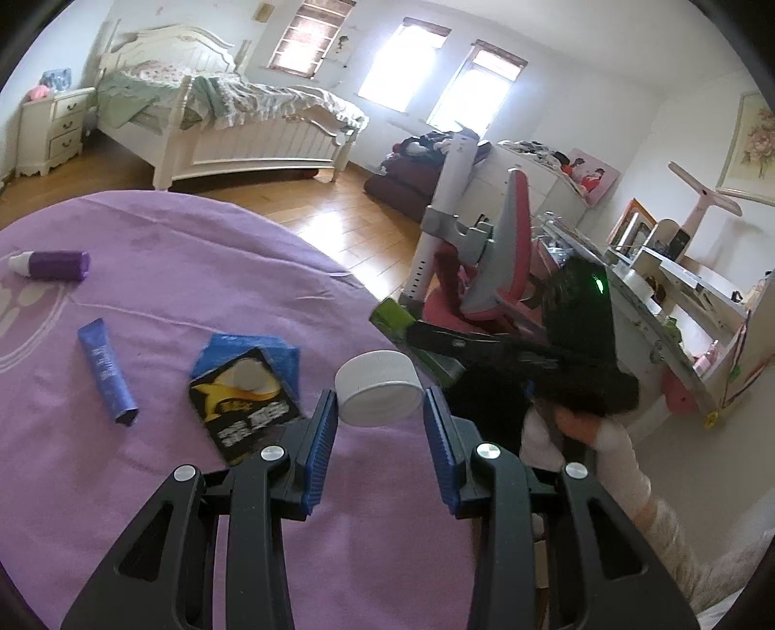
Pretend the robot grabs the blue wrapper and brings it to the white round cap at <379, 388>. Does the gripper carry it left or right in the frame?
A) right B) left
A) right
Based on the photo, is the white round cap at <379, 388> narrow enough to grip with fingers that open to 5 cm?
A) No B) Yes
B) Yes
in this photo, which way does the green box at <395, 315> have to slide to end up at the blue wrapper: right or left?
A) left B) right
A) left
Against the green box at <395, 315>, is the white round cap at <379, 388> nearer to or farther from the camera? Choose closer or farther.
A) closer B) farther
A) closer
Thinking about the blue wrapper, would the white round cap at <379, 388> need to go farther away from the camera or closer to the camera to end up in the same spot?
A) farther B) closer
A) farther
